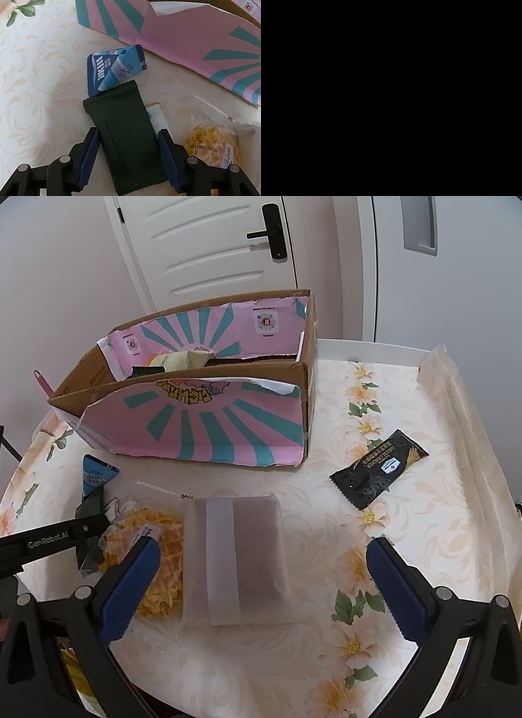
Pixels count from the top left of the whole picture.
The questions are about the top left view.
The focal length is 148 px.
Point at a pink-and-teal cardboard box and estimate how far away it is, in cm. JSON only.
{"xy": [177, 43], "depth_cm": 14.2}
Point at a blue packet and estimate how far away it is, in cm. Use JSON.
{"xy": [112, 67], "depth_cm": 12.4}
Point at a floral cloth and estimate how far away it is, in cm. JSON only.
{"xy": [21, 91], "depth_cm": 12.5}
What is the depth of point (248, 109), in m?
0.17
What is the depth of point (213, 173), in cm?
6.7
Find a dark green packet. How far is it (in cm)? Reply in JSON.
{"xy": [129, 163], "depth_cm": 11.0}
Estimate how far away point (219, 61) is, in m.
0.14
